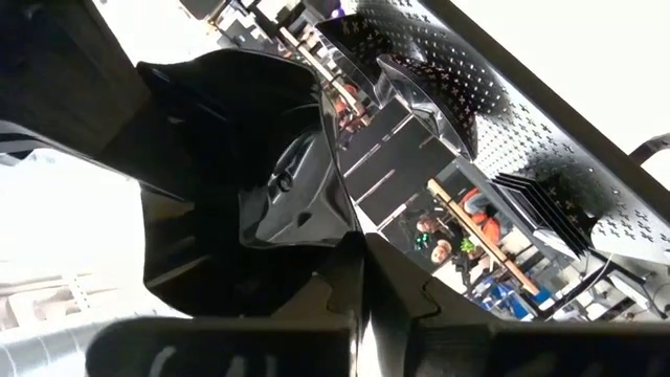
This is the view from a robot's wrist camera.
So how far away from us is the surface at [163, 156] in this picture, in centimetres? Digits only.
12.2
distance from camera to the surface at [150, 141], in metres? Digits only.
0.119
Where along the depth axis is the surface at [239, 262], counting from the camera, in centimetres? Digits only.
13.7
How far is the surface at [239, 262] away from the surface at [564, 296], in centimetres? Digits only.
373.4
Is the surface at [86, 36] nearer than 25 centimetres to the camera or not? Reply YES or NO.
YES
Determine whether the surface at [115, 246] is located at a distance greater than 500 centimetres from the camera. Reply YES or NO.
NO
